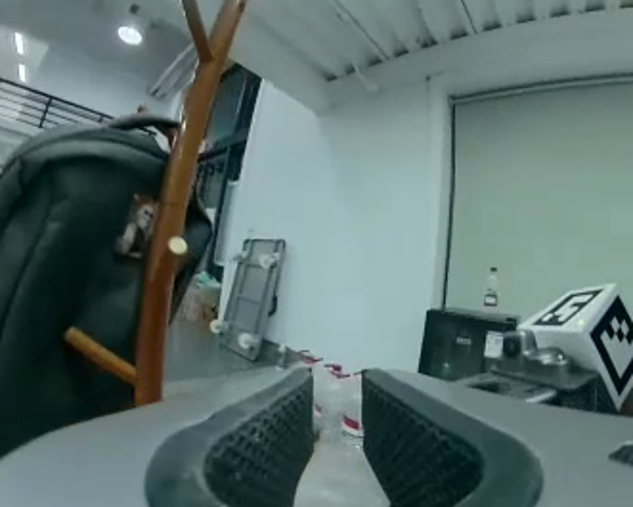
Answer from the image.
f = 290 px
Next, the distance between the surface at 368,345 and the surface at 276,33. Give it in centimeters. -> About 243 cm
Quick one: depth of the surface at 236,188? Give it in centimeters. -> About 387 cm
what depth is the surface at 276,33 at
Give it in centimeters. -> About 184 cm
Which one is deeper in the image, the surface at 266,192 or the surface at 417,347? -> The surface at 266,192
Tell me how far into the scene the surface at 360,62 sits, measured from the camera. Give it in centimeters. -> About 211 cm
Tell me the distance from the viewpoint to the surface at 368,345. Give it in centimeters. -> About 196 cm
